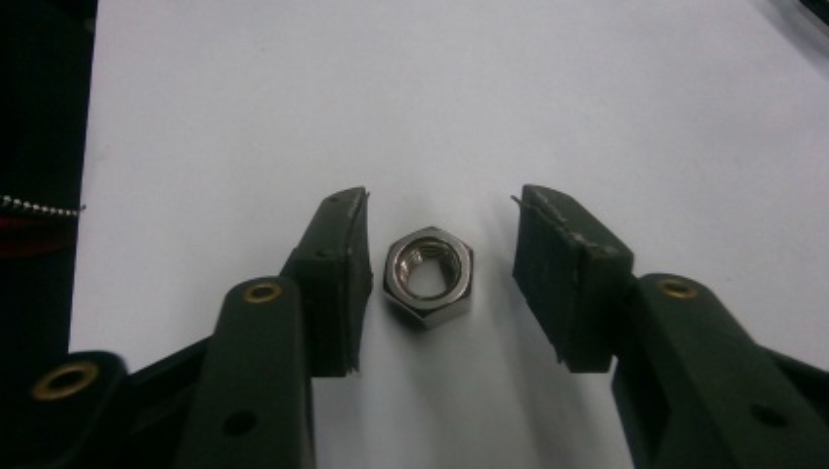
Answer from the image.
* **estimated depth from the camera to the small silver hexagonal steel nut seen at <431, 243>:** 4.1 inches
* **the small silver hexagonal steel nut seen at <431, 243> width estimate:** 0.8 inches
